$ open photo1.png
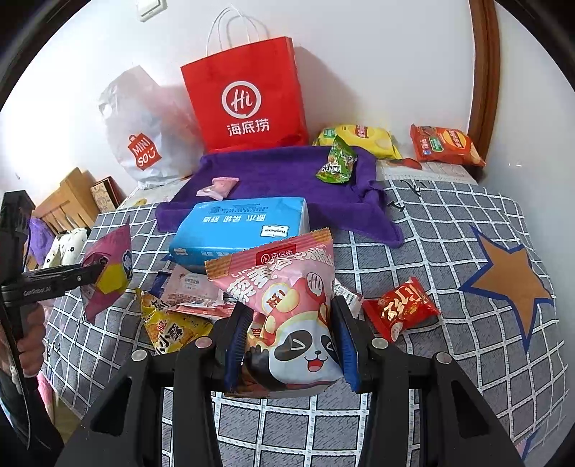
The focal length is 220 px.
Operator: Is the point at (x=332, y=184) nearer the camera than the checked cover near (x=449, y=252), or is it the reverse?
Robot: The checked cover near (x=449, y=252), I think.
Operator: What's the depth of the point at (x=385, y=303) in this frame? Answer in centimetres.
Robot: Maybe 19.2 cm.
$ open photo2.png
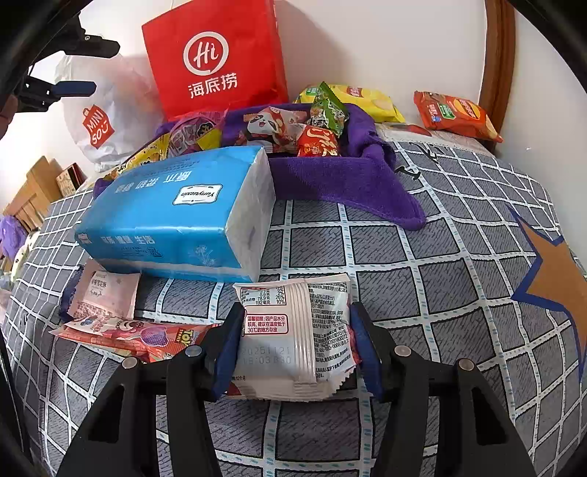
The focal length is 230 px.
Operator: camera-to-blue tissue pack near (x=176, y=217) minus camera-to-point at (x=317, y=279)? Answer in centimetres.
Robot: Around -2.2 cm, I think.
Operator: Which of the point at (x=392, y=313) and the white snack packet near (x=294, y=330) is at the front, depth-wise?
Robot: It's the white snack packet near (x=294, y=330).
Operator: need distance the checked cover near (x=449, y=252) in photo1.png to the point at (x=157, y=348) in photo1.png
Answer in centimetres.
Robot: Close to 34.6 cm.
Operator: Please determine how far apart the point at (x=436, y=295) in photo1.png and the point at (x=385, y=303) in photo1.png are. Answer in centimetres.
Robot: ~6.3 cm
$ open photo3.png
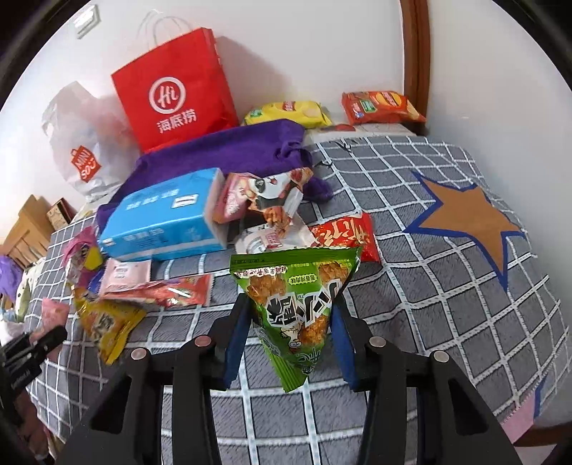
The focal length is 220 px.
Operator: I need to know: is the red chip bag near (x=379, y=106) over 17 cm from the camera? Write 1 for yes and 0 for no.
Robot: 1
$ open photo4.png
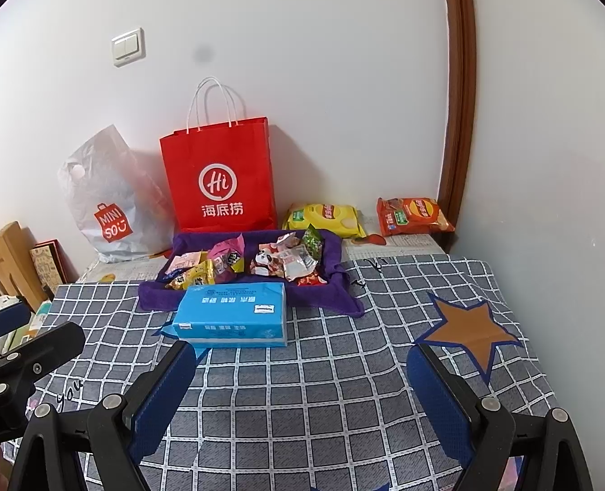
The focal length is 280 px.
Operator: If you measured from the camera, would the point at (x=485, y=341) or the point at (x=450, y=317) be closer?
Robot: The point at (x=485, y=341).
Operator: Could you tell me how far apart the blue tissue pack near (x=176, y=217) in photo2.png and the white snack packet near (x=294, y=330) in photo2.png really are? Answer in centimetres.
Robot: ~8.0 cm
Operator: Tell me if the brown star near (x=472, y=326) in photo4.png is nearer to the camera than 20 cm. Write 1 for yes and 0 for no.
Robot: 0
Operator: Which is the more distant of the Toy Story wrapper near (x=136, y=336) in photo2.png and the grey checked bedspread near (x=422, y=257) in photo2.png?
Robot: The grey checked bedspread lies farther out.
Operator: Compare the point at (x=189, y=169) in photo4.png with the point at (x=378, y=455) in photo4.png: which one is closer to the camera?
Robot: I'd say the point at (x=378, y=455) in photo4.png.
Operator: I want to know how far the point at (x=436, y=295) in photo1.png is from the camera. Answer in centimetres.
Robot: I'd say 19.4 cm.
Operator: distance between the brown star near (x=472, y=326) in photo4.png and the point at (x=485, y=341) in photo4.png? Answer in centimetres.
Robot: approx 3.7 cm
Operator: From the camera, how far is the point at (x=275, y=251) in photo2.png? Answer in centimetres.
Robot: Close to 15.6 cm.
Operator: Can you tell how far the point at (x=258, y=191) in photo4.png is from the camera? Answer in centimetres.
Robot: The point at (x=258, y=191) in photo4.png sits about 57.4 cm away.
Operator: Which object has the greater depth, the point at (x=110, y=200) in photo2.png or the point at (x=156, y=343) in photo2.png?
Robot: The point at (x=110, y=200) in photo2.png, by depth.
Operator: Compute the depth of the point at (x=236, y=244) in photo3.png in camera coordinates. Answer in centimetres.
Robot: The point at (x=236, y=244) in photo3.png sits about 22.1 cm away.
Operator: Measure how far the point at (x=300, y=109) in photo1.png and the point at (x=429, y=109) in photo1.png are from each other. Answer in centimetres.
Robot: Roughly 33.3 cm in a straight line.
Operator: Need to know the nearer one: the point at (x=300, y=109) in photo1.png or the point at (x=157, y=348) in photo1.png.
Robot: Pretty sure it's the point at (x=157, y=348) in photo1.png.
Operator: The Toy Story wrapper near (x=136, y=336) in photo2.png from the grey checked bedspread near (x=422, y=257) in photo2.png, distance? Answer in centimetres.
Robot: Just about 18.2 cm.
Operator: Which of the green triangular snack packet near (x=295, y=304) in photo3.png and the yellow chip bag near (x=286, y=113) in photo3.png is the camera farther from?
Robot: The yellow chip bag sits farther back.
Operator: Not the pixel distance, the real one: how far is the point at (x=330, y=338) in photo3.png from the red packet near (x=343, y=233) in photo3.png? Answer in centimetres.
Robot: I'd say 8.7 cm.
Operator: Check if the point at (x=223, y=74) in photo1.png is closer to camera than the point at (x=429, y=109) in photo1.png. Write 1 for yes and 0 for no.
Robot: 1
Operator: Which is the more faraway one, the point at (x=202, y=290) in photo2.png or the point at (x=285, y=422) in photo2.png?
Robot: The point at (x=202, y=290) in photo2.png is further.
